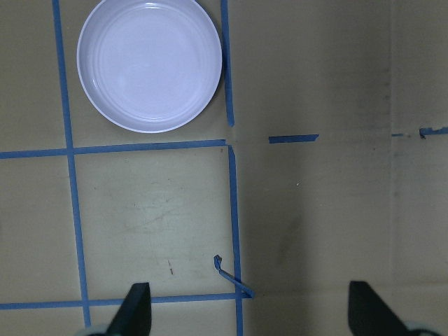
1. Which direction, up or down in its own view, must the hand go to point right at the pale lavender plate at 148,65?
Up
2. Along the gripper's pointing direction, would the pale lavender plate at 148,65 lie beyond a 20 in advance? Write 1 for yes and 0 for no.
0
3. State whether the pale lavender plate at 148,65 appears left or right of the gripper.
Left
